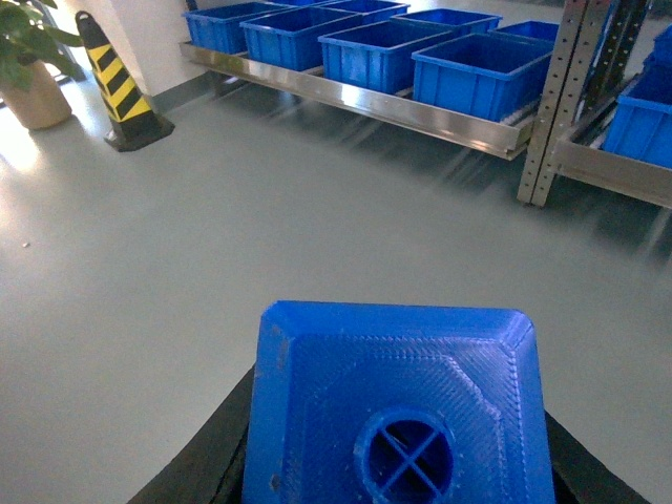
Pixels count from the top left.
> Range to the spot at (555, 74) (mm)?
1283
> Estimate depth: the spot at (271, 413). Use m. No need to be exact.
0.07
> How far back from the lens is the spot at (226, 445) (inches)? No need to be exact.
3
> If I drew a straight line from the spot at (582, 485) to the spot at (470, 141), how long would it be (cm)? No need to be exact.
152
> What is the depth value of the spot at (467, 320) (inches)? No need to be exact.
3
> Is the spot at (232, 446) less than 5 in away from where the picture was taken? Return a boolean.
True
